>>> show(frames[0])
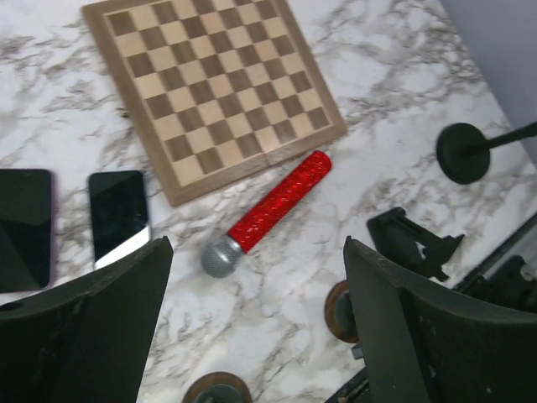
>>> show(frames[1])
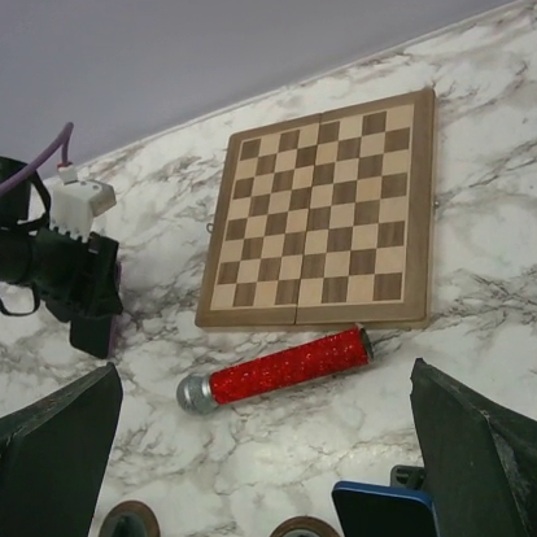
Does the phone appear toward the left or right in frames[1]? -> right
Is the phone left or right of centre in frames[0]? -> left
